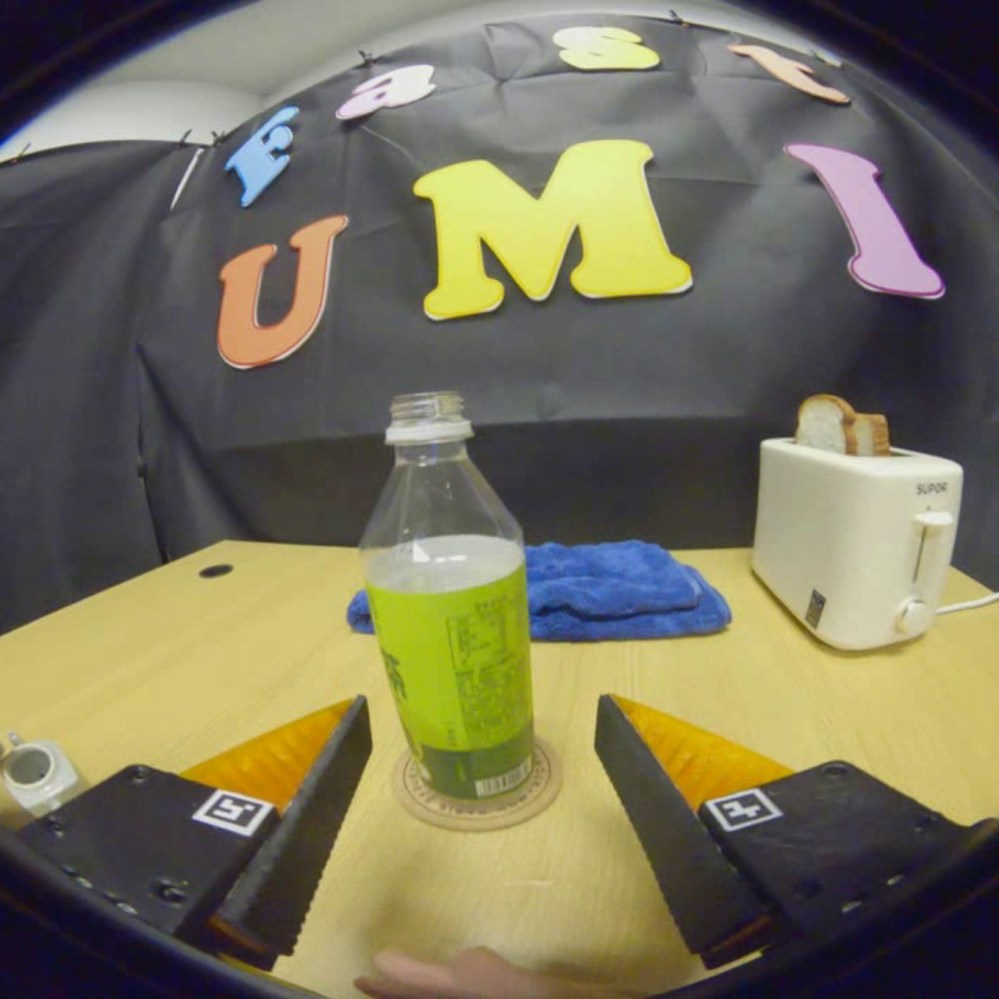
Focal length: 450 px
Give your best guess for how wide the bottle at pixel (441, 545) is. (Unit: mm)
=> 55 mm.
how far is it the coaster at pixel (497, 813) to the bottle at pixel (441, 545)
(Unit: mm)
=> 165 mm.
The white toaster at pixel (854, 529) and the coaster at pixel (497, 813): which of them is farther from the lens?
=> The white toaster.
